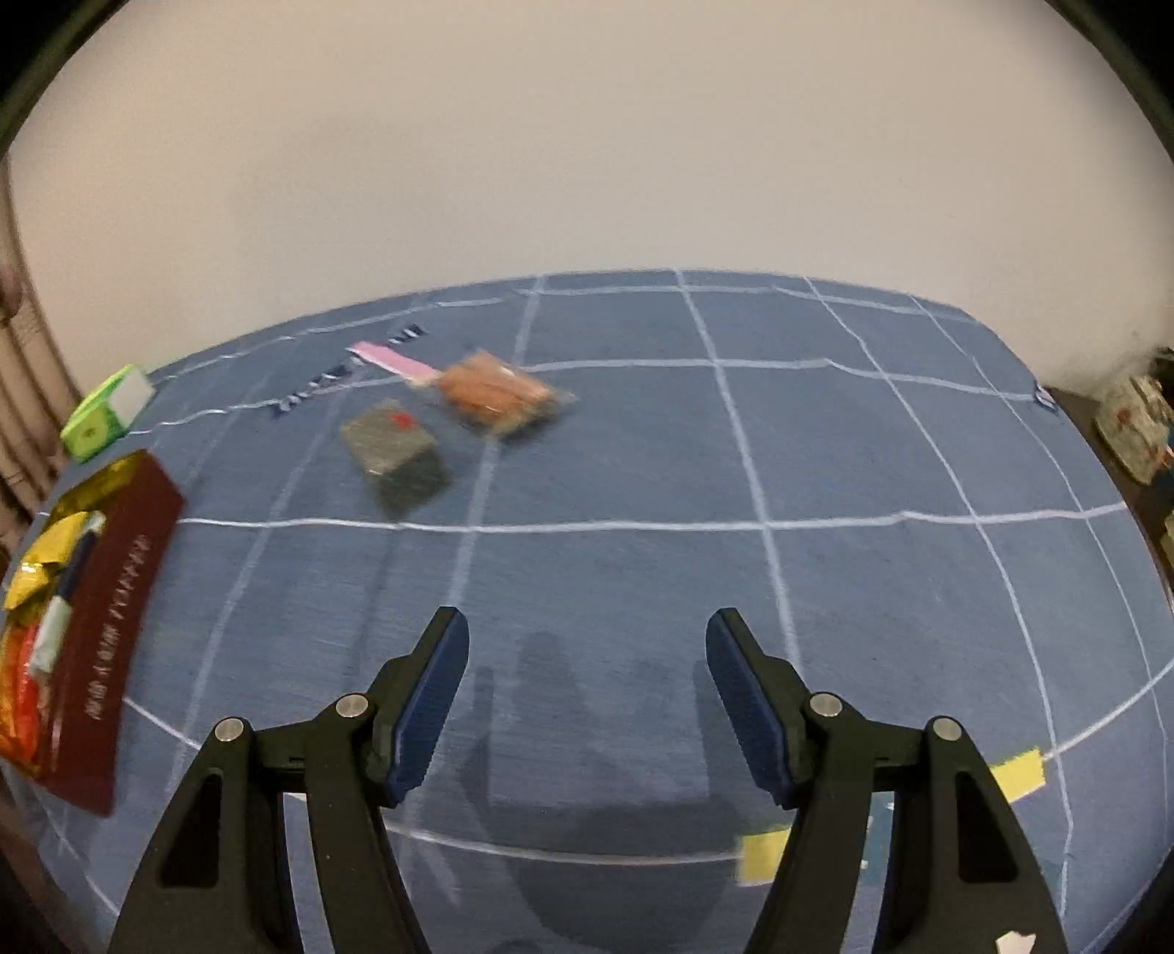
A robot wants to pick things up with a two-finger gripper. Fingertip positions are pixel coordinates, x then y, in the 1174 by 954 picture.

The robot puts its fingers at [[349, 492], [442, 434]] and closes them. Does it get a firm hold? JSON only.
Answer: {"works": true}

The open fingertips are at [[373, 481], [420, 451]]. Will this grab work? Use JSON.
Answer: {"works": false, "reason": "too_narrow"}

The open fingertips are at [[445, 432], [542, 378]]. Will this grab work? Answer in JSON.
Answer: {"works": true}

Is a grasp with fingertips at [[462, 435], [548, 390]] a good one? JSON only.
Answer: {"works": true}

